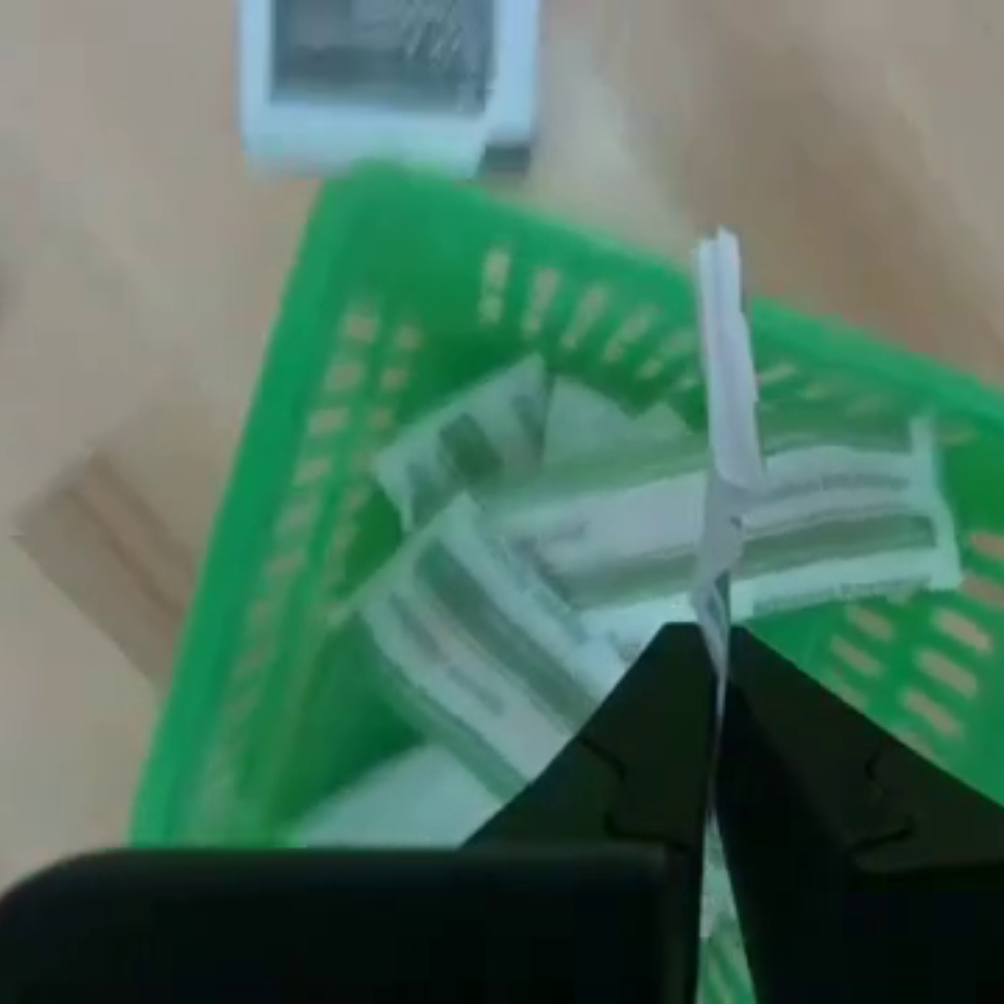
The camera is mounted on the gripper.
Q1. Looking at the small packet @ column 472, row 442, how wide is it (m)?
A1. 0.013

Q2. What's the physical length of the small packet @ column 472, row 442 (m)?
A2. 0.029

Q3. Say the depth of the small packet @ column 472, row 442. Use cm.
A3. 14.7

